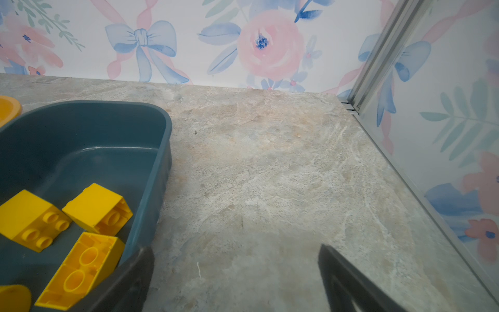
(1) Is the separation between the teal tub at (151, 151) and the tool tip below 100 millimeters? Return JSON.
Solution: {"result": false}
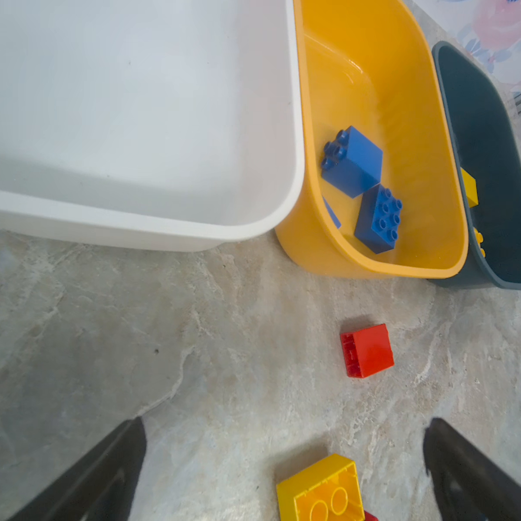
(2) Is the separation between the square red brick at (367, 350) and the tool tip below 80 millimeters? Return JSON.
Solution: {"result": false}
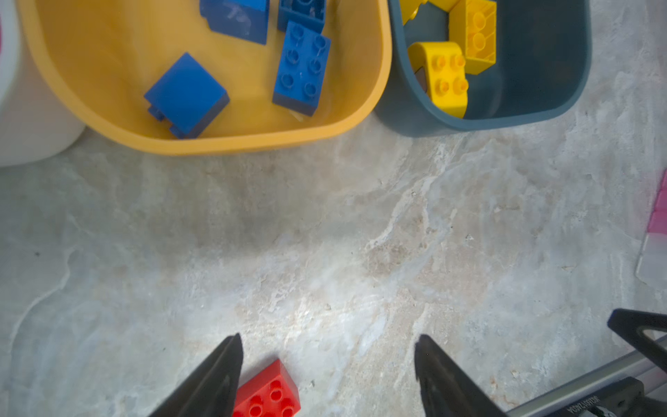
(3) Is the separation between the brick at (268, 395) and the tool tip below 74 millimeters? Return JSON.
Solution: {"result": false}
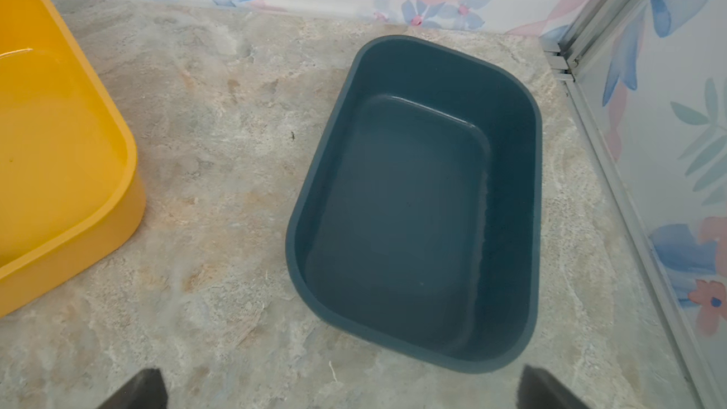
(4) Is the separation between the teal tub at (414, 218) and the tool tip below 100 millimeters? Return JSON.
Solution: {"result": false}
